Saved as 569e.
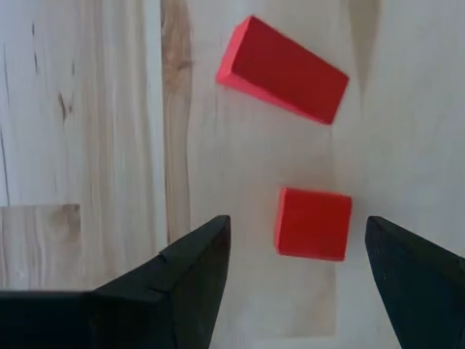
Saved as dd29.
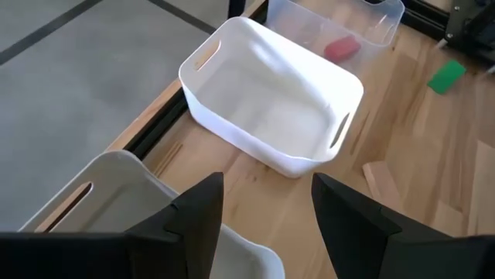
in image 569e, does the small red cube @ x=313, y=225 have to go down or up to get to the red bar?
Up.
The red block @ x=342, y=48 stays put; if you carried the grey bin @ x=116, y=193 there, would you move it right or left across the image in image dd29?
Right.
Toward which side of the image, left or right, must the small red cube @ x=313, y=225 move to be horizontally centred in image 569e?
Left.
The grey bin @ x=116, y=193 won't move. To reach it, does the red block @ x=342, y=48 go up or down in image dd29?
Down.
